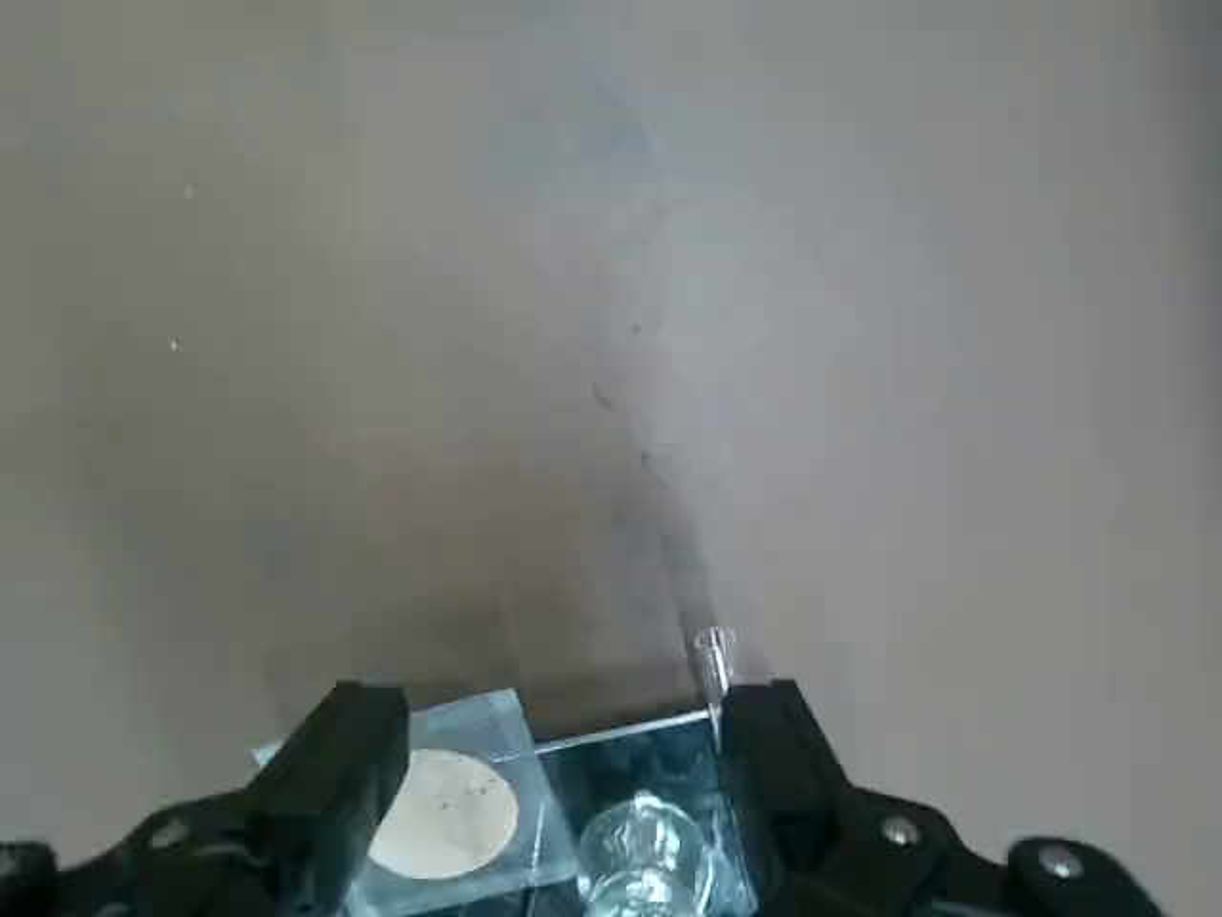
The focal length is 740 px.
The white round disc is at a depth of three hundred fifty-nine millimetres.
